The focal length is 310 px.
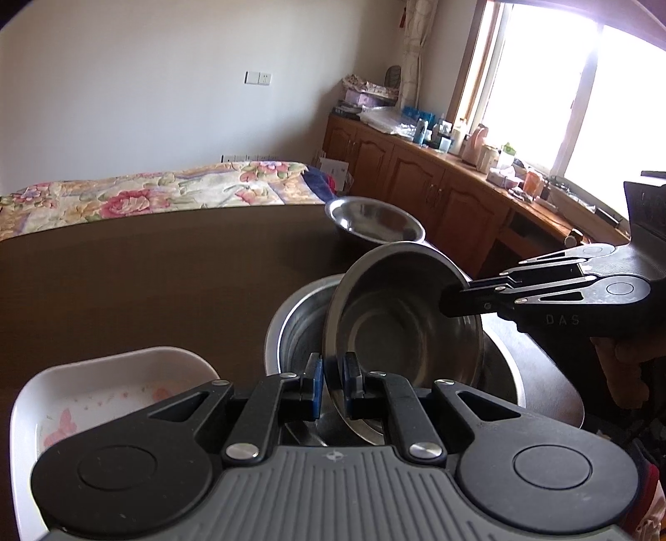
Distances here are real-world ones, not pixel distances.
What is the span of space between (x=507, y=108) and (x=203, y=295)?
193.7cm

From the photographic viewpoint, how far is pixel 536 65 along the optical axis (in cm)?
114.9

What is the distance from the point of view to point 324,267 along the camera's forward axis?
353mm

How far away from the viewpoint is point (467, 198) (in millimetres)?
1267

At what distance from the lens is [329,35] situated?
1.602m

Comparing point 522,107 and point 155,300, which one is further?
point 522,107

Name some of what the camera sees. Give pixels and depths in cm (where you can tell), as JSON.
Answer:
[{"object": "medium steel bowl", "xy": [400, 325], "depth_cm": 21.4}, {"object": "larger steel bowl", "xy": [300, 325]}, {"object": "white flowered dish", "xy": [104, 387], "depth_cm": 15.4}, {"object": "dark wooden table", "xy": [146, 271], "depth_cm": 27.6}]

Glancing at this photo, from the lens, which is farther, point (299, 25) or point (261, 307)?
point (299, 25)

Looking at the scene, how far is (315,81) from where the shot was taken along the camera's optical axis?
1816 millimetres

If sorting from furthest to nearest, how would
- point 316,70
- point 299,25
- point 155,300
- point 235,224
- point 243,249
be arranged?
point 316,70 → point 299,25 → point 235,224 → point 243,249 → point 155,300

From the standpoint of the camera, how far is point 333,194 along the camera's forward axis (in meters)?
1.291

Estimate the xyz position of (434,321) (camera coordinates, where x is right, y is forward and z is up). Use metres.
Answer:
(0.068, 0.211, -0.022)

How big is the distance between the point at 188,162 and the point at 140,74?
72.6 cm

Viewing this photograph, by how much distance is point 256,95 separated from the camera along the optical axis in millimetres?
1703

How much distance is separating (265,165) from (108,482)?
1433mm

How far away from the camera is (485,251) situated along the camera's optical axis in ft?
4.050

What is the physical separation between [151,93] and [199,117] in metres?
0.374

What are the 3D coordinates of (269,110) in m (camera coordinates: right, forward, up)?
(-0.461, 1.817, 1.210)
